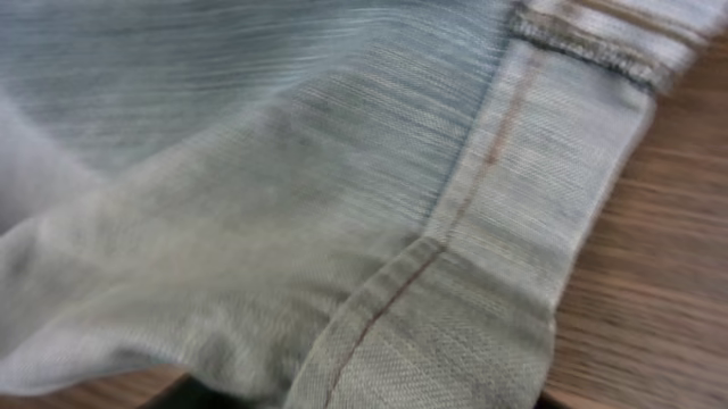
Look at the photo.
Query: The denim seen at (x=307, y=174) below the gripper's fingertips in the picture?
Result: no
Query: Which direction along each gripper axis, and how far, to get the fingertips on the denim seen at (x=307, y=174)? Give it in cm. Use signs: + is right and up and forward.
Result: [-1.6, 3.3, 3.2]
